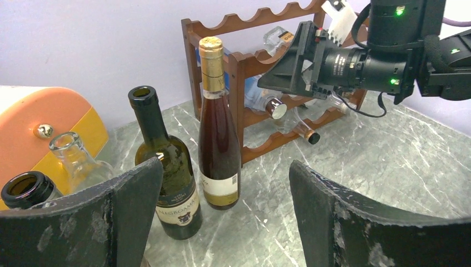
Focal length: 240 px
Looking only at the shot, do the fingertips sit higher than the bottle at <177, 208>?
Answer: yes
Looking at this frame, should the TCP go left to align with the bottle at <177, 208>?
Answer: yes
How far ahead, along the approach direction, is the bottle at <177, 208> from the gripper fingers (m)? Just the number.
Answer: 0.059
